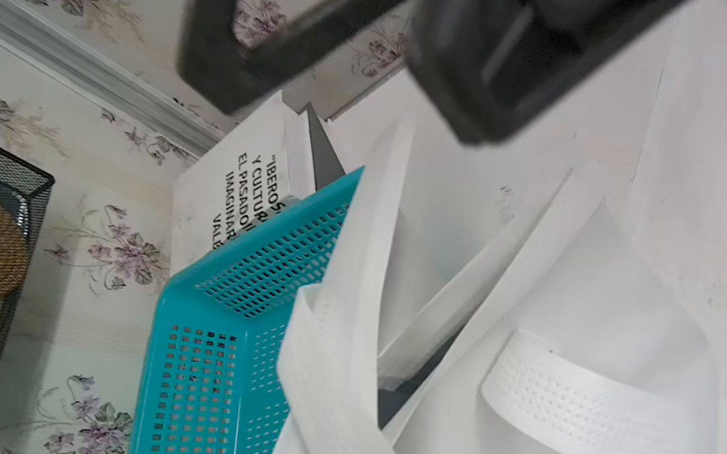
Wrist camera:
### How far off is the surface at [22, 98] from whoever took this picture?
682 millimetres

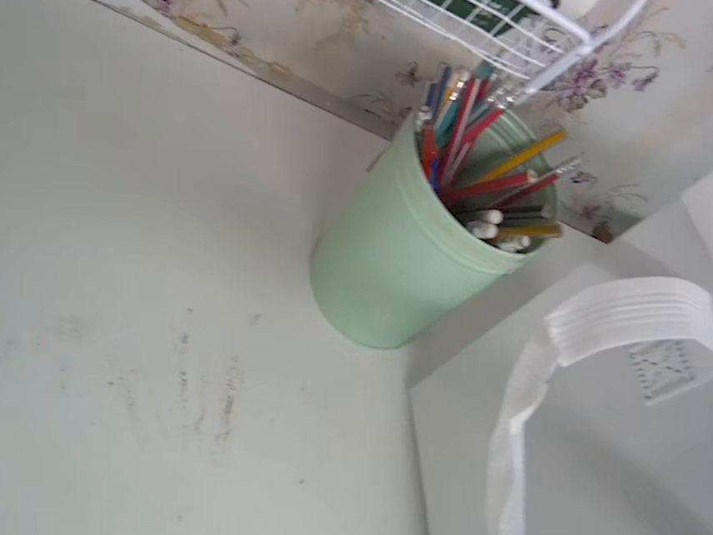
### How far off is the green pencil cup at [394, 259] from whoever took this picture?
332 millimetres

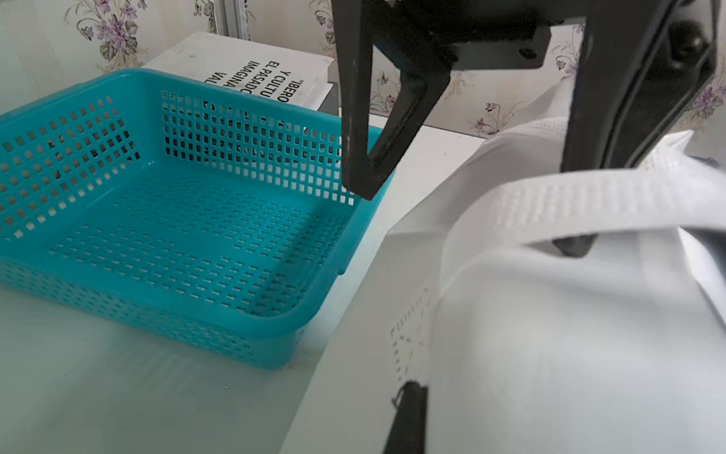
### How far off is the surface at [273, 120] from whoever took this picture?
487 millimetres

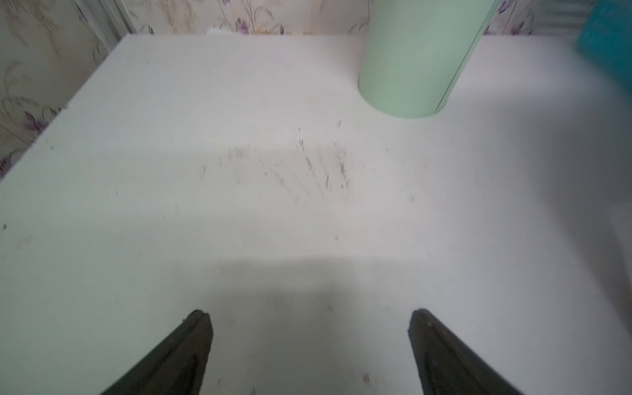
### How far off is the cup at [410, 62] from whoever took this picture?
199 millimetres

